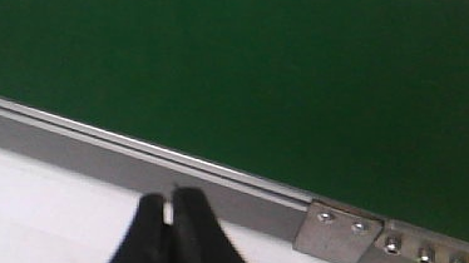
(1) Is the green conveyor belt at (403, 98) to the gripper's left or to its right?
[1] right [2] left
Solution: 1
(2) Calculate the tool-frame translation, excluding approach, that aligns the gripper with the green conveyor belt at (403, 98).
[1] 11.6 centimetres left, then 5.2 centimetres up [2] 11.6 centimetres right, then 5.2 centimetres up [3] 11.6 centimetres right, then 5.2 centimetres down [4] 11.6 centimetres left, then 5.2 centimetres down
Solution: 3
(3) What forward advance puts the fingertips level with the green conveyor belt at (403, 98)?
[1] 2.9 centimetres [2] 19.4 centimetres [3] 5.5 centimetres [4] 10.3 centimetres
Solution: 2
